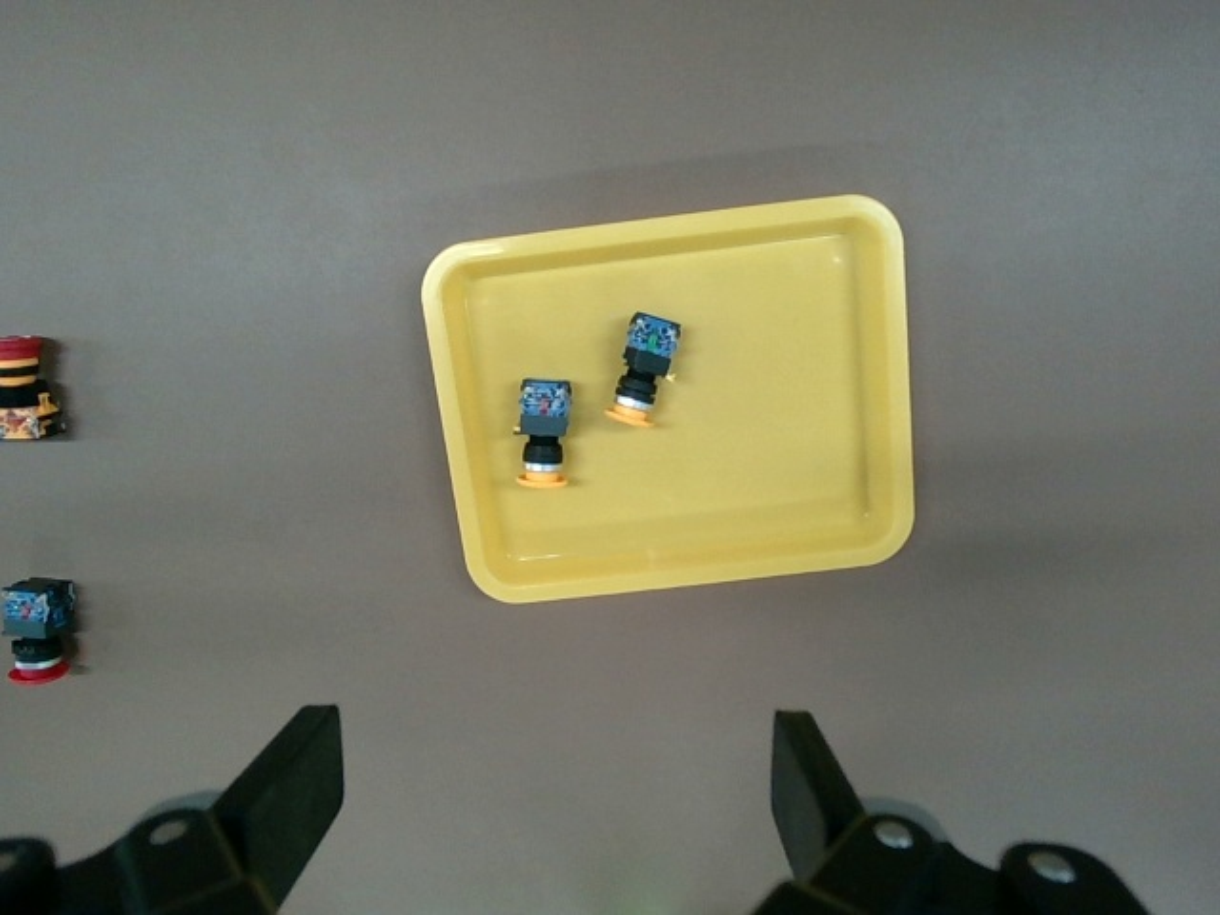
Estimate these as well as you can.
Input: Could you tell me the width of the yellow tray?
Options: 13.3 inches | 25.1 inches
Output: 13.3 inches
